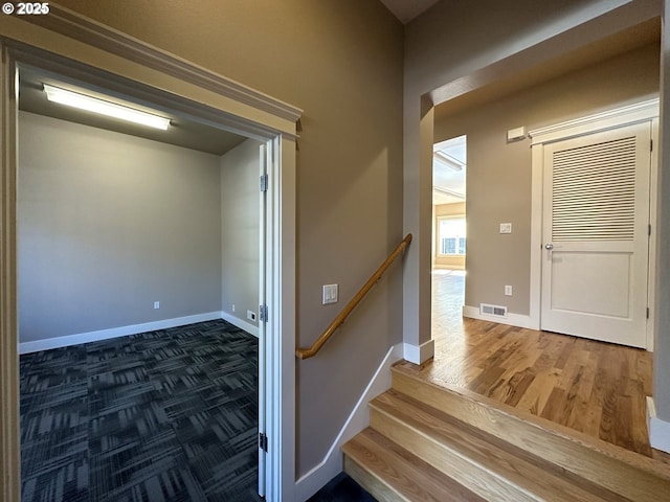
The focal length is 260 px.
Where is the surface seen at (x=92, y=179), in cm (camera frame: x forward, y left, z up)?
(365, 343, 101)

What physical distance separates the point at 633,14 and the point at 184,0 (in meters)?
2.11

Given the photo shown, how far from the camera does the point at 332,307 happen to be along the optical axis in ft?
5.39

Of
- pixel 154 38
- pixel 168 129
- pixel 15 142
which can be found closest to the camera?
pixel 15 142

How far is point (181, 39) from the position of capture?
1064mm

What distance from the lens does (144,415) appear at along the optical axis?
7.05 feet

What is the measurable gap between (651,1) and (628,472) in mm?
2153

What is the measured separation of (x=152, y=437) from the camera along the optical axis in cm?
192

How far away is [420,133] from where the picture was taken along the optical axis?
2.04 metres

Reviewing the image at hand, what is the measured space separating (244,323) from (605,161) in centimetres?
500

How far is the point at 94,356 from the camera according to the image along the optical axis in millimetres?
3219

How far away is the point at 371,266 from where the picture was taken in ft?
6.16

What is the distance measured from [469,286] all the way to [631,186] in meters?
1.84

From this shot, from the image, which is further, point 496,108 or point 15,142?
point 496,108

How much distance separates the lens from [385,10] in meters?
1.96

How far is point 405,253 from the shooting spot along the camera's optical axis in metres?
2.12

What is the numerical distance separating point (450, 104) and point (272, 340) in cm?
360

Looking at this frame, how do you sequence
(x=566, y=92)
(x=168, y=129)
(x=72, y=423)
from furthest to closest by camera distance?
(x=168, y=129) > (x=566, y=92) > (x=72, y=423)

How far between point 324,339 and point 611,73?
3760mm

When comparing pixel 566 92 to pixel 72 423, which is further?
pixel 566 92

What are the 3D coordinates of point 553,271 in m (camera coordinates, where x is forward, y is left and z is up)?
(2.93, -2.47, -0.23)

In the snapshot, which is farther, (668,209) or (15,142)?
(668,209)

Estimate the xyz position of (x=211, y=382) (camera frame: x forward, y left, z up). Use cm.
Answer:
(268, 128, -136)
